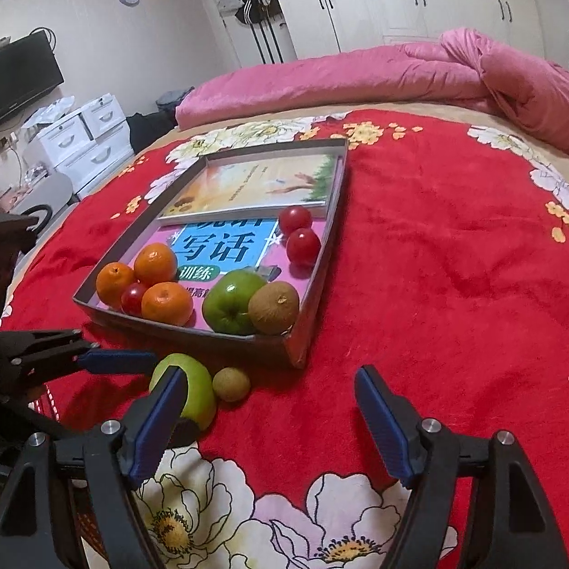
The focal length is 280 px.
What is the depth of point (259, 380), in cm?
16.6
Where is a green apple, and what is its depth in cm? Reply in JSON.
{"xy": [226, 302], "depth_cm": 15.4}
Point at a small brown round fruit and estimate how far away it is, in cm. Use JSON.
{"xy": [274, 304], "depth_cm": 13.3}
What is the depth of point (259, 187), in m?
0.308
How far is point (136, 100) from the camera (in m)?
1.631
